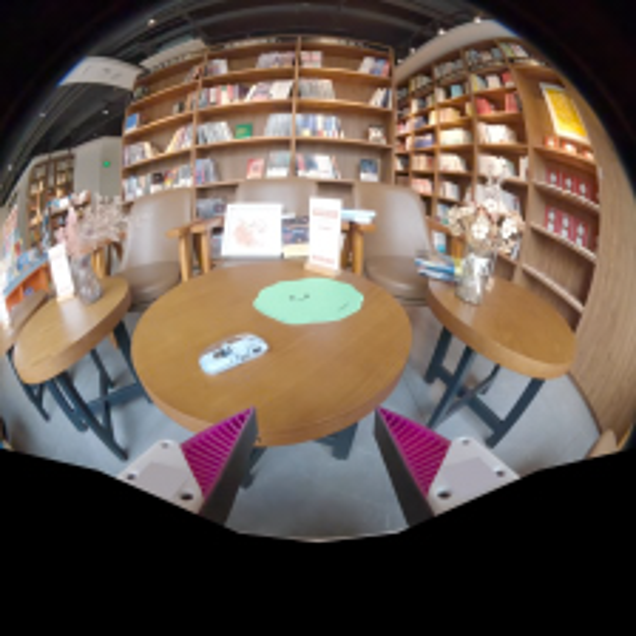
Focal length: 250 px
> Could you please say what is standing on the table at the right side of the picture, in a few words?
A vase of flowers
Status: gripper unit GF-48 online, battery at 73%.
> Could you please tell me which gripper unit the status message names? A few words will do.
Gripper unit GF-48
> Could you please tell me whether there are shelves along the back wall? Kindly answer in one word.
Yes
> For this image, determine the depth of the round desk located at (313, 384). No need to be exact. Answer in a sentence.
The estimated depth of the round desk located at (313, 384) from the camera is 35 centimetres.
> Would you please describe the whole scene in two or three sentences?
The photo shows a seating area in what looks like a bookstore or library, with tall wooden bookshelves filled with books. Round wooden tables and padded chairs stand in front of the shelves, and the middle table holds a pale green mat and a small white patterned object. Two gripper fingers with magenta ridged pads reach in from the bottom of the view.
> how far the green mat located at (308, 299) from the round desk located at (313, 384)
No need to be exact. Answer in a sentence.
In the real scene, the green mat located at (308, 299) and the round desk located at (313, 384) are separated by 26 centimetres, point to point.
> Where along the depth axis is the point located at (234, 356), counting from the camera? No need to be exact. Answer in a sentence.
The camera depth at the point located at (234, 356) is 37 centimetres.
